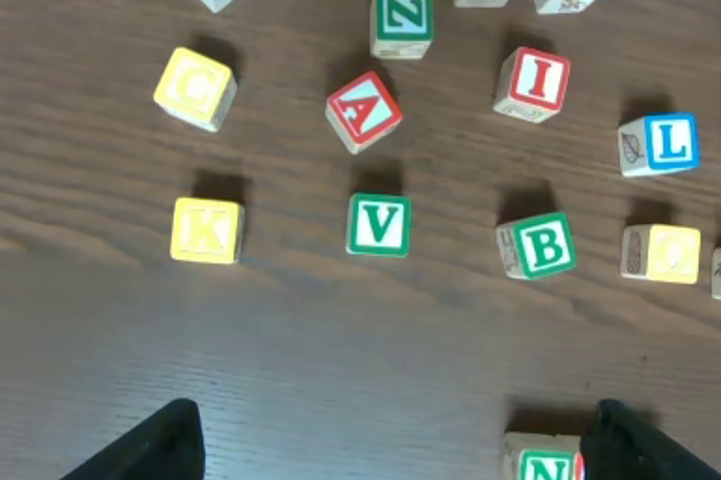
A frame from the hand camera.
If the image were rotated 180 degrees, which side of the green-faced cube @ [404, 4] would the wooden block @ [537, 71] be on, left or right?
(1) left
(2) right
(1)
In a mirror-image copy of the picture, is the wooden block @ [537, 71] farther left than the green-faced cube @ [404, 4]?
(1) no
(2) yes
(2)
